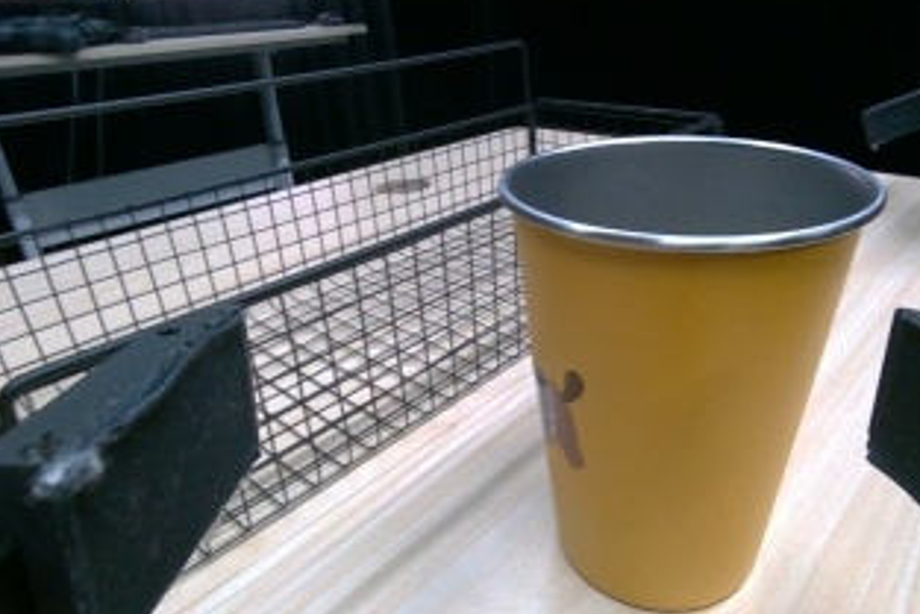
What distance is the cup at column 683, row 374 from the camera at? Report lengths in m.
0.129 meters

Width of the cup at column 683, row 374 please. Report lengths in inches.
2.6 inches

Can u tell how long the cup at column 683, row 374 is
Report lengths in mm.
125 millimeters

